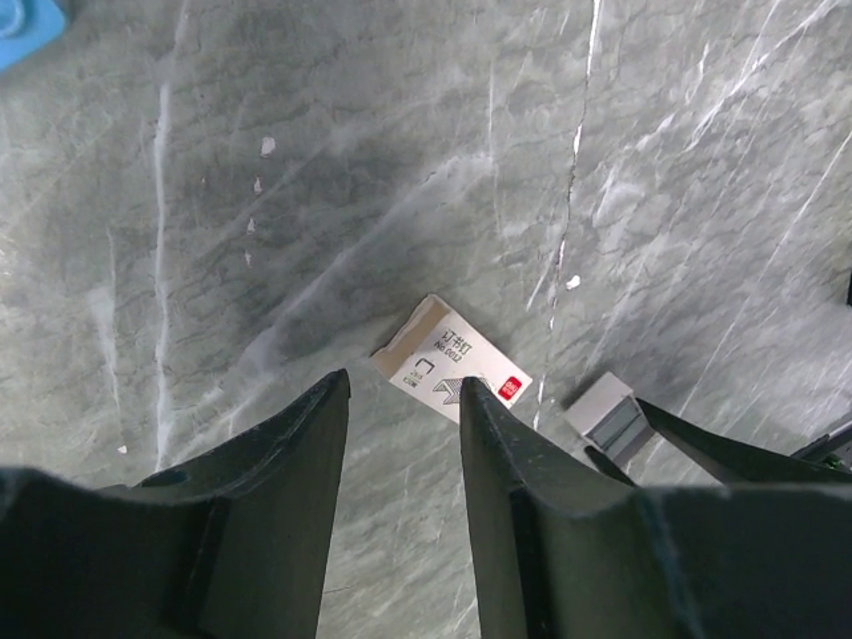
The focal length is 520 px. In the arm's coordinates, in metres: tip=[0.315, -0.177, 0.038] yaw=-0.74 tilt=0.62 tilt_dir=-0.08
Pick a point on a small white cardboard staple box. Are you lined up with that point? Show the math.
Small white cardboard staple box: pixel (435, 352)
Where the gripper would land, going straight down: (365, 339)
Gap right in the image: about 0.017 m
Gap up in the image: about -0.001 m
Image right, in the arm's axes = (cos(yaw), sin(yaw)) = (cos(-0.74), sin(-0.74)) = (0.738, -0.674)
Image up, in the arm's axes = (-sin(yaw), cos(yaw)) = (0.674, 0.738)
Move = gap right * image right + gap up * image up = 0.017 * (0.738, -0.674) + (-0.001) * (0.674, 0.738) = (0.012, -0.012) m
New position = tip + move = (0.315, -0.177) + (0.012, -0.012) = (0.327, -0.189) m
Length of the move = sqrt(0.012^2 + (-0.012)^2) = 0.017 m
Lined up (within 0.02 m)? 0.017 < 0.02, so yes
